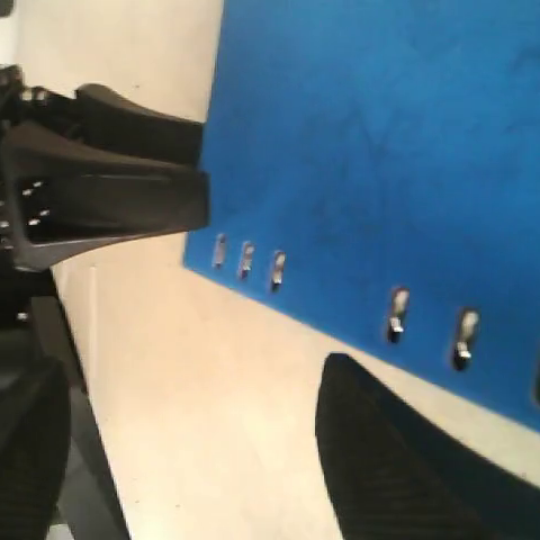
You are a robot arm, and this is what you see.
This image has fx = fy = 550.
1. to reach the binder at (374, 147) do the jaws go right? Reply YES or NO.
YES
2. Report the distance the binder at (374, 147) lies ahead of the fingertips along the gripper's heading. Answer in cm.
4.9
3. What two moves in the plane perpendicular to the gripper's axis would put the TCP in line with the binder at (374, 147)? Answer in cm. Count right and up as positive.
[5.0, 4.4]
